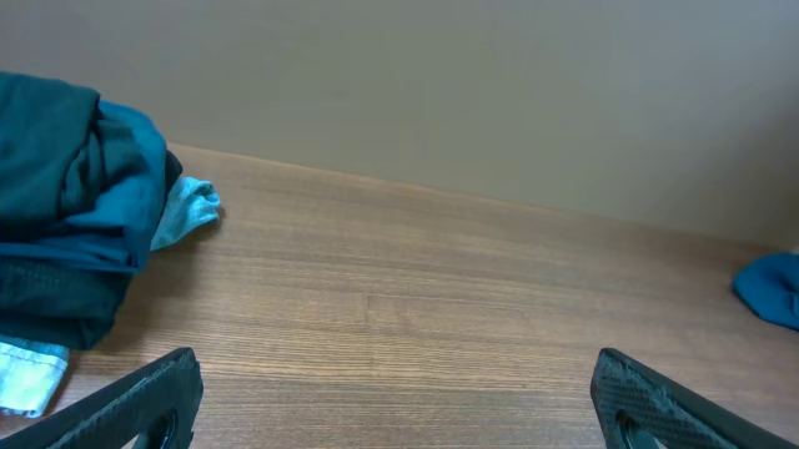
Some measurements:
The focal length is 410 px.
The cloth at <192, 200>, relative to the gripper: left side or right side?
left
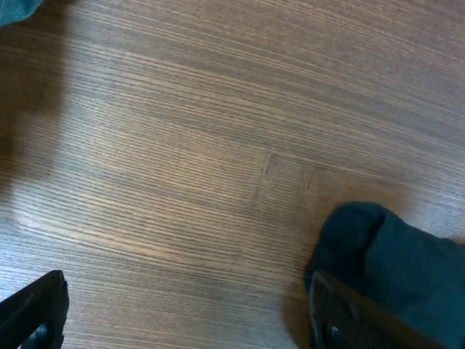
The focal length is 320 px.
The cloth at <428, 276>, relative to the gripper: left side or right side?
right
